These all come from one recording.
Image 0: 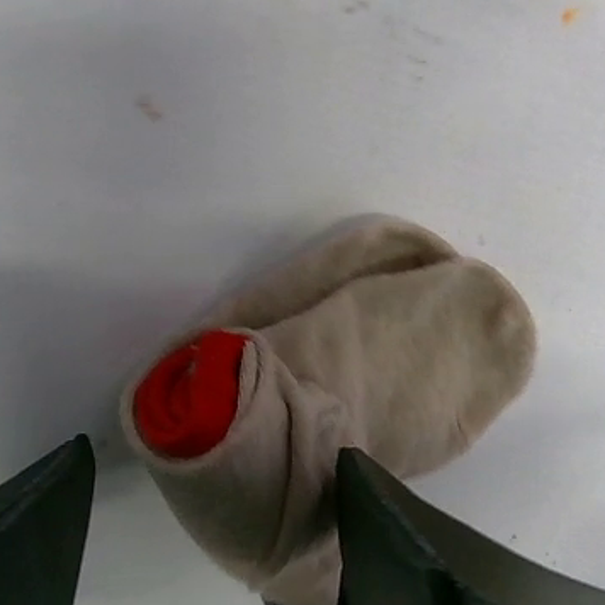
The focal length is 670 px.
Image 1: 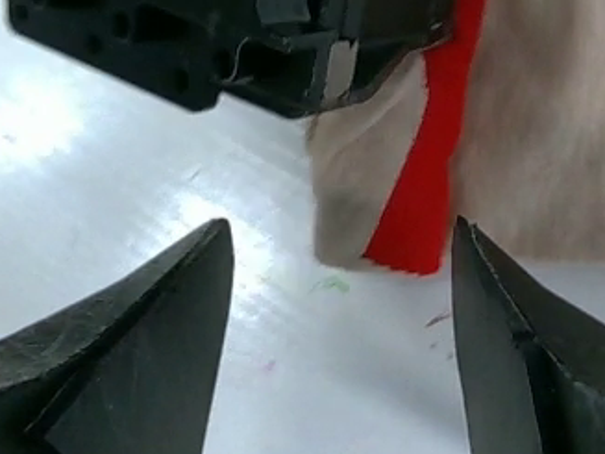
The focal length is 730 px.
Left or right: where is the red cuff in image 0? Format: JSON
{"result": "left"}
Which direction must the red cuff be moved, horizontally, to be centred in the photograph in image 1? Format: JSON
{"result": "left"}
